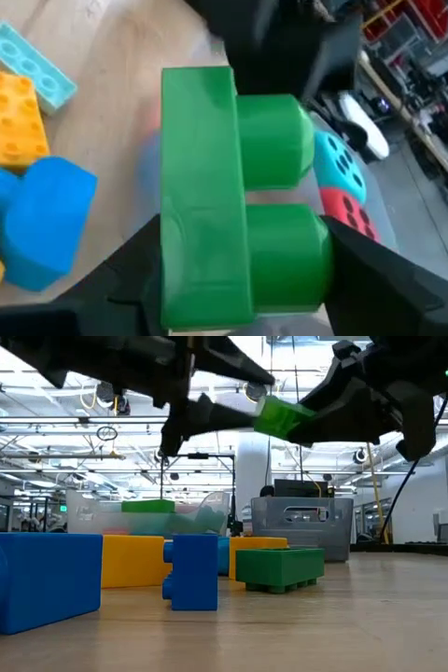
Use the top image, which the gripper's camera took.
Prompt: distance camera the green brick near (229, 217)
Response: The green brick near (229, 217) sits about 8.0 centimetres away.

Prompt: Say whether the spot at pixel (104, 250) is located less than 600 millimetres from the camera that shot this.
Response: yep

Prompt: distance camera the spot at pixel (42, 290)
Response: Estimated at 19.5 centimetres.

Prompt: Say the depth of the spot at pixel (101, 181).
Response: Roughly 26.6 centimetres from the viewpoint.

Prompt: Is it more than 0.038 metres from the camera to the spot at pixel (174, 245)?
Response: yep

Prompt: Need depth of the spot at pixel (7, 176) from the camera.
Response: Maybe 18.6 centimetres.

